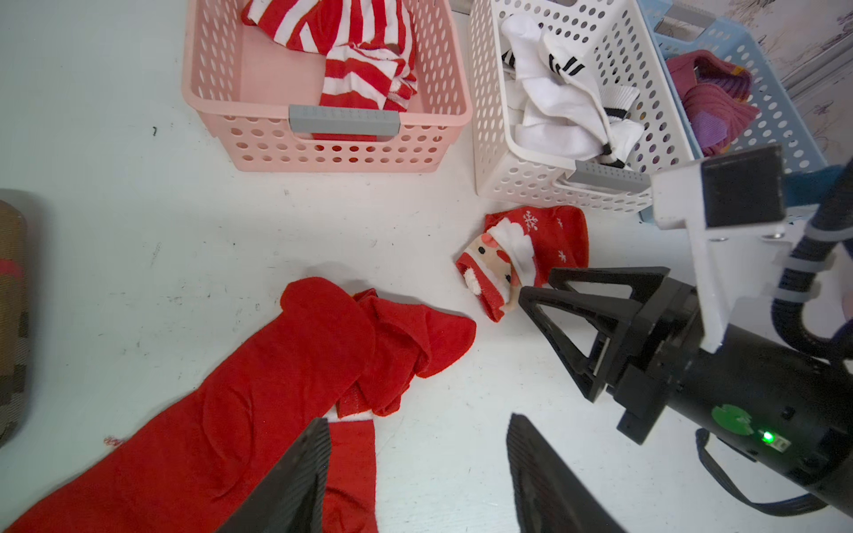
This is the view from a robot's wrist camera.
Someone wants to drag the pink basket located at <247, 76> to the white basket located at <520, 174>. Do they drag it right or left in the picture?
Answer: right
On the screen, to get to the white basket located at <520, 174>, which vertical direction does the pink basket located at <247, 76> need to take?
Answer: down
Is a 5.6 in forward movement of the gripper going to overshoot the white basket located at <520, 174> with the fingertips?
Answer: no
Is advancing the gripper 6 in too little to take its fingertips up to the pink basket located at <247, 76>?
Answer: yes
